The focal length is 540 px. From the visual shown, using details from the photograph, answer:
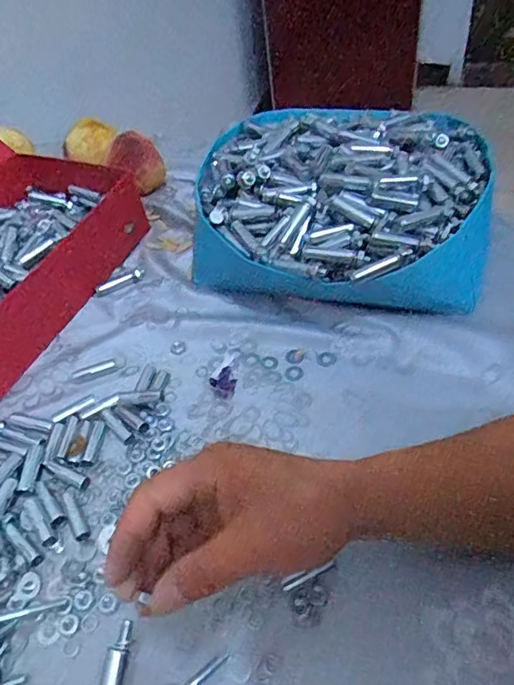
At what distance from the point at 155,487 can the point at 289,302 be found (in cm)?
29.0

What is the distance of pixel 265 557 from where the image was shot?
279 mm

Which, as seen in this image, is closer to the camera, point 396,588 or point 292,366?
point 396,588

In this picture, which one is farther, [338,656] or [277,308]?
[277,308]

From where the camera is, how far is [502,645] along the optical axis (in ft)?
1.074

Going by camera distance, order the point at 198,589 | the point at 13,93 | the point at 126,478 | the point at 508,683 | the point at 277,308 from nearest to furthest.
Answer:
the point at 198,589, the point at 508,683, the point at 126,478, the point at 277,308, the point at 13,93

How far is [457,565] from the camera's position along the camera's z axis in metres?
0.341

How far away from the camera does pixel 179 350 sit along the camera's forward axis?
1.675 feet

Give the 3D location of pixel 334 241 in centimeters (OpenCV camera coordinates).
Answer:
(6.3, -8.3, 44.3)

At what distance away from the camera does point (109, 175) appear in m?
0.615

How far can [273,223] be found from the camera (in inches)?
18.74

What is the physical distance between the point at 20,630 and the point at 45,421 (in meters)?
0.164

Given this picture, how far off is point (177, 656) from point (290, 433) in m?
0.179

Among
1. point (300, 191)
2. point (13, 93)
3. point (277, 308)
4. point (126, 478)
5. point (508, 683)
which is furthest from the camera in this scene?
point (13, 93)

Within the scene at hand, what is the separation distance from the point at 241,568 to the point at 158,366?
9.97 inches

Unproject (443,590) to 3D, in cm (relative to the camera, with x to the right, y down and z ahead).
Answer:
(11.7, 15.6, 33.9)

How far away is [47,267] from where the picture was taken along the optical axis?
2.191 feet

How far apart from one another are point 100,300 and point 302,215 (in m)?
0.240

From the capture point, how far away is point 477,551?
1.120ft

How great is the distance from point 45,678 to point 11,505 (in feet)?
0.410

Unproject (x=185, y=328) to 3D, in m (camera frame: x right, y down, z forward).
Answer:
(-0.070, -0.014, 0.526)

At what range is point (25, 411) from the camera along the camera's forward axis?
48.3 cm

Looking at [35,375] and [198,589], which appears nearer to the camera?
[198,589]
